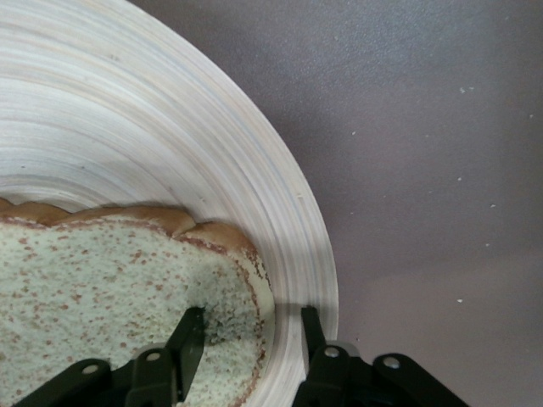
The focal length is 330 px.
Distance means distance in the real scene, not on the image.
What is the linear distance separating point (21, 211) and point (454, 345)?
263 millimetres

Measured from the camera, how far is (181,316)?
156mm

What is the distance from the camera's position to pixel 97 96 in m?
0.134

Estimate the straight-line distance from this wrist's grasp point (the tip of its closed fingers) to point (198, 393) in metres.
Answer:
0.048

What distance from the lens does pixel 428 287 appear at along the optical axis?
202 millimetres

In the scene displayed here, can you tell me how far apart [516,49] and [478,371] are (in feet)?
0.670

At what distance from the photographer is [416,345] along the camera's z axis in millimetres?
215

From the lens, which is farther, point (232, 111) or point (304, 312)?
point (304, 312)

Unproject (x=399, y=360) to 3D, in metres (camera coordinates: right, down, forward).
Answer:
(0.041, 0.050, 0.105)

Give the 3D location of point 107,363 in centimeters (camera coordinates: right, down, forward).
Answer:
(-5.6, 5.4, 11.0)

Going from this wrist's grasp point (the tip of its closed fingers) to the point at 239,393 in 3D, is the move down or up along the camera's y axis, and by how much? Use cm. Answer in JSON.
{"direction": "down", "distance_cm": 3.8}

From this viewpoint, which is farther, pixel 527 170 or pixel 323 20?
pixel 527 170

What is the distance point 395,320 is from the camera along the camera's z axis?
208 millimetres

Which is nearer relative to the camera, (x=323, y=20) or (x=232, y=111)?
(x=232, y=111)

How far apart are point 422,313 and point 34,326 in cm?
21.9

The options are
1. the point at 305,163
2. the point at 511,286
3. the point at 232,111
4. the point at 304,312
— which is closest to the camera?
the point at 232,111

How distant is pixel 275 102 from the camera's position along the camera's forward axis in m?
0.166

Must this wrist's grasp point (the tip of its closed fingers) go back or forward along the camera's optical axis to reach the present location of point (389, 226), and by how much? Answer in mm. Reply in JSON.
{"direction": "forward", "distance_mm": 25}

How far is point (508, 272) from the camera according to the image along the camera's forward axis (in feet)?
0.662

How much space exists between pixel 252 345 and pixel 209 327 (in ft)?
0.076

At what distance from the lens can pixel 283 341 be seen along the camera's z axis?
0.165 meters

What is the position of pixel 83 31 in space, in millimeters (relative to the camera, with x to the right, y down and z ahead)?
(-69, -63, 119)

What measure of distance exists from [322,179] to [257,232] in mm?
51

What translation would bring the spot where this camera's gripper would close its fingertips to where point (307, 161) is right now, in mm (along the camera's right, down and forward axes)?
(29, -83, 12)

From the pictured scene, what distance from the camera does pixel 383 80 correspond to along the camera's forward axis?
0.539 ft

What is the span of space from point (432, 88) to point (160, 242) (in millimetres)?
153

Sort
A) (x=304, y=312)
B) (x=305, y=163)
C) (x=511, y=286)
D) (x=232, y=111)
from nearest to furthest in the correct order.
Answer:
(x=232, y=111)
(x=304, y=312)
(x=305, y=163)
(x=511, y=286)
